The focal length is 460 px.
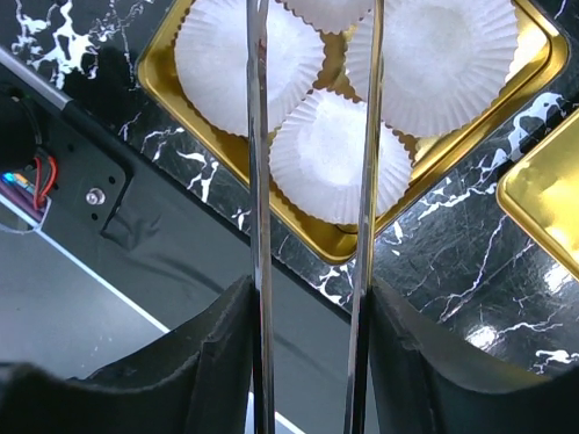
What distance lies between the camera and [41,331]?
1.510ft

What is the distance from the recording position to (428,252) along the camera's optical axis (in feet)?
1.00

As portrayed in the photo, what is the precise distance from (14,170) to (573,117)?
0.38 m

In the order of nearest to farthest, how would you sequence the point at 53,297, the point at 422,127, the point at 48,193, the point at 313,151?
the point at 422,127
the point at 313,151
the point at 48,193
the point at 53,297

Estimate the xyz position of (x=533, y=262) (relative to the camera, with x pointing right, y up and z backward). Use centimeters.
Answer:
(15.9, -3.0, -28.6)

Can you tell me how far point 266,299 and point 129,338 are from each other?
1.094 feet

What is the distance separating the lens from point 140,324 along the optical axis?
0.41m

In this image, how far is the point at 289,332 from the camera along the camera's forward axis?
0.36 m

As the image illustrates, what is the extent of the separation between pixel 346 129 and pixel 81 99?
213mm

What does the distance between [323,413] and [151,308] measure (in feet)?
0.57

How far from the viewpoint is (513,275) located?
29.3cm

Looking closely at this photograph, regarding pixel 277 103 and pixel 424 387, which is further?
pixel 277 103

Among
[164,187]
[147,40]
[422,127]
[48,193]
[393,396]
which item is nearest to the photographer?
[393,396]

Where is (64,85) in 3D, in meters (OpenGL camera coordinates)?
(-0.169, 0.099, -0.351)

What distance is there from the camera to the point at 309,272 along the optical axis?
13.45 inches

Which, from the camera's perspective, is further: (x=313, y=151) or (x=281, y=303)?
(x=281, y=303)

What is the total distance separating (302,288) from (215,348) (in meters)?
0.26

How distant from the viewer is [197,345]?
0.298 feet

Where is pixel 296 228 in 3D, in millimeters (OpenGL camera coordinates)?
(5, -7, -281)

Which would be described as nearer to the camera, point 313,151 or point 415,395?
point 415,395

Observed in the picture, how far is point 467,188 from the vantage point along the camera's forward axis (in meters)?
0.28

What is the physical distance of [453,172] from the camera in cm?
28.3

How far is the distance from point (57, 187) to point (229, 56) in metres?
0.19
